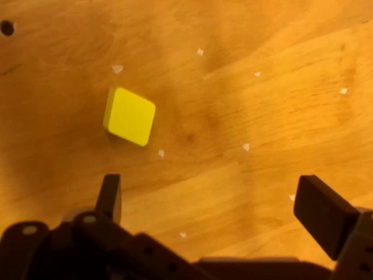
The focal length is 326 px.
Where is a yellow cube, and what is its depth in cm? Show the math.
Location: (131, 117)
Edge pixels: (119, 137), (137, 94)
Apparent size = √((137 - 119)² + (137 - 94)²) = 47 px
Physical size ≈ 2.9 cm
Depth = focal length · physical size / apparent size = 326 · 2.9 / 47 = 20.1 cm
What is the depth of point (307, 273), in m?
0.091
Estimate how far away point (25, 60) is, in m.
0.214
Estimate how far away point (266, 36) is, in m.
0.238
